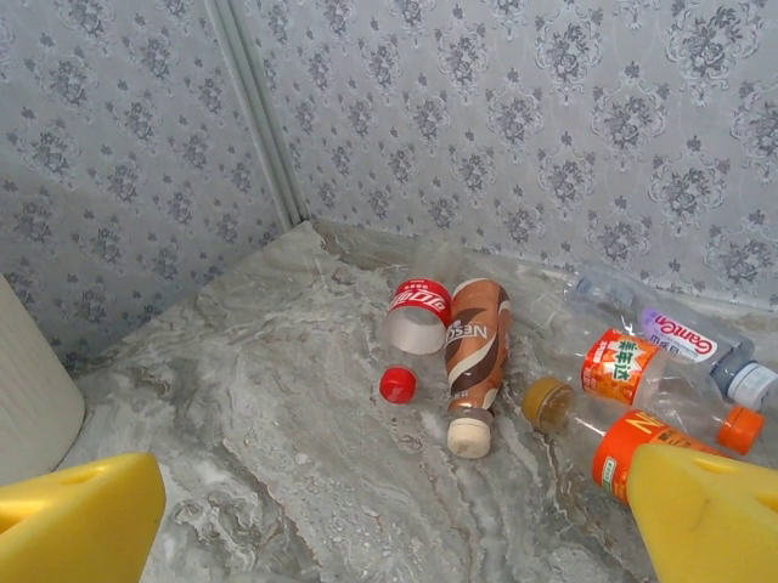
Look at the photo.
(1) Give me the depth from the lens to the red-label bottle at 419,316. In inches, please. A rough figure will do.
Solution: 18 in.
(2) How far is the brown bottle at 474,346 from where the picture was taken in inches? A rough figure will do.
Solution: 16 in.
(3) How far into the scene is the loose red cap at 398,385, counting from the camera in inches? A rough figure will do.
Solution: 16 in.
